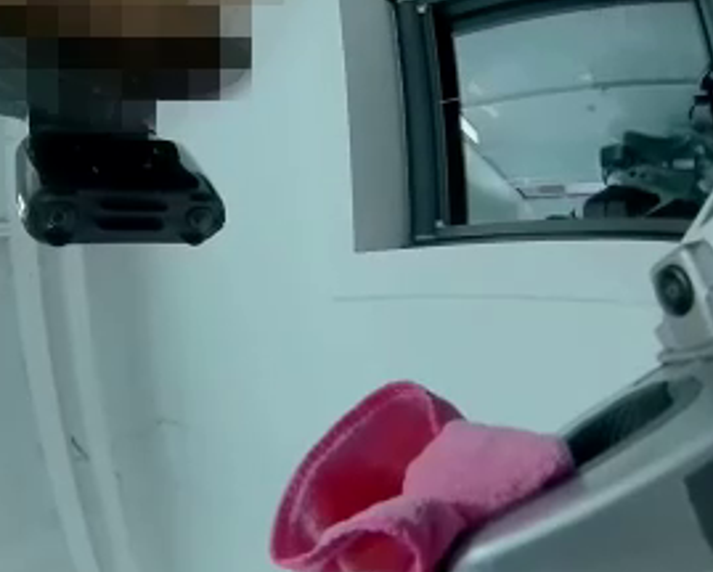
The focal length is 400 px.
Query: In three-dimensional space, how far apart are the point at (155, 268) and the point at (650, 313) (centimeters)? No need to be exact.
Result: ~146 cm
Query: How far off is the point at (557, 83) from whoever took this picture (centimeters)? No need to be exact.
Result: ~91 cm
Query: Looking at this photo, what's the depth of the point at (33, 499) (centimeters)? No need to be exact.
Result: ~133 cm
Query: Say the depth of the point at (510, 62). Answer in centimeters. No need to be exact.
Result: ~97 cm
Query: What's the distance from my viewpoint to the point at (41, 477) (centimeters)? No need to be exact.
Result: ~139 cm
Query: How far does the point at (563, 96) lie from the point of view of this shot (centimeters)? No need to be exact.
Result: ~91 cm
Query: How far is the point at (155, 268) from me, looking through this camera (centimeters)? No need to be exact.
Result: ~140 cm
